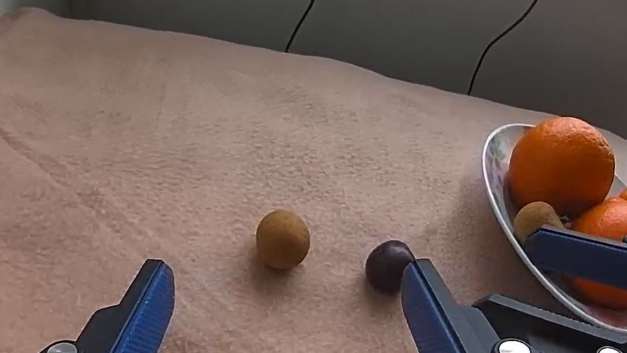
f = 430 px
Width of the tan fruit seen at (283, 239) please. About 24 mm, judging by the image.
Let me know the depth of the plum seen at (388, 265). Its depth is about 190 mm.
Report the point-to-point distance between the plum seen at (388, 265) and the tan fruit seen at (283, 239). About 51 mm.
